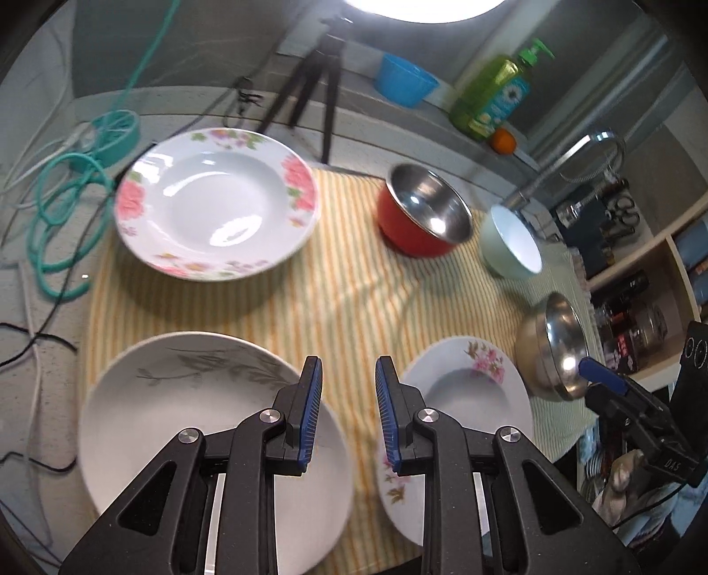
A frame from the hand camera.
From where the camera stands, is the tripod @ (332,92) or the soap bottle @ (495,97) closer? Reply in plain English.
Depth-wise, of the tripod @ (332,92) and the soap bottle @ (495,97), the nearer is the tripod.
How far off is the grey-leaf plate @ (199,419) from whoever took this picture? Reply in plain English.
From the lens, the grey-leaf plate @ (199,419) is about 14.5 centimetres away.
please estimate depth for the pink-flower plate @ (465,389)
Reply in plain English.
Measured from the camera, the pink-flower plate @ (465,389) is 22.7 centimetres away.
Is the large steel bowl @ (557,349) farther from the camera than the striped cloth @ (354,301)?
yes
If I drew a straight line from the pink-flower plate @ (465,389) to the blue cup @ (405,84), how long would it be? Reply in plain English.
The distance separating the pink-flower plate @ (465,389) and the blue cup @ (405,84) is roughly 43.1 centimetres.
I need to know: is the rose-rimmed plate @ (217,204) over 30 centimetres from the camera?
no
